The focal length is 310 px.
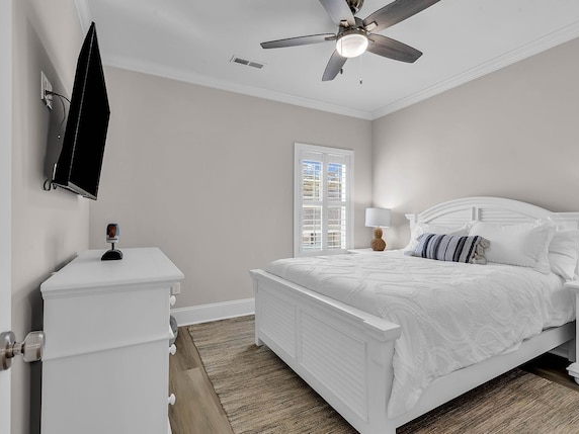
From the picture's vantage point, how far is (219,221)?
3.64 m

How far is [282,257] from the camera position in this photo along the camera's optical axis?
406 centimetres

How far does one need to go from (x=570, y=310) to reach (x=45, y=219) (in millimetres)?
3471

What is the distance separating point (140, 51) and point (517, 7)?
10.8 feet

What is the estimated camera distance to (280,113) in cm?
406

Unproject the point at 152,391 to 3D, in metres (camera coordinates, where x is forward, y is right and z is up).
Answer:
(1.20, -0.53, -0.68)

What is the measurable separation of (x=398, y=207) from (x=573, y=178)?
77.2 inches

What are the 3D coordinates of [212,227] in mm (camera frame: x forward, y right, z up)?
(3601, -902, -118)

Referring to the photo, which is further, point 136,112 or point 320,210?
point 320,210

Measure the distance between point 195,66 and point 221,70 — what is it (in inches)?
10.4

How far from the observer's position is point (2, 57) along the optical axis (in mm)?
584

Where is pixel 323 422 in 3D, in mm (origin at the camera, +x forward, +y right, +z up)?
(1779, 196, -1185)

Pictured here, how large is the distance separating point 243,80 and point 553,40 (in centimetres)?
303

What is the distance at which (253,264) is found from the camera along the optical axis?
152 inches

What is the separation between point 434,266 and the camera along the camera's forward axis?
253cm

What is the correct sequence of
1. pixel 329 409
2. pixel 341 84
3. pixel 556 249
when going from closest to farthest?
pixel 329 409, pixel 556 249, pixel 341 84

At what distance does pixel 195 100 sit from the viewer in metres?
3.52

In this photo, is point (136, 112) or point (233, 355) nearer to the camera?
point (233, 355)

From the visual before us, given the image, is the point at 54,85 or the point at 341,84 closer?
the point at 54,85

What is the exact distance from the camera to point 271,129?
3.99 m

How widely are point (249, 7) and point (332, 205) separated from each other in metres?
2.75

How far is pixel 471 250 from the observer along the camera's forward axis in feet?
8.82

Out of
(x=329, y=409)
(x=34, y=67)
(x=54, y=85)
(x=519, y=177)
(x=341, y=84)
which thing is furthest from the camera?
(x=341, y=84)
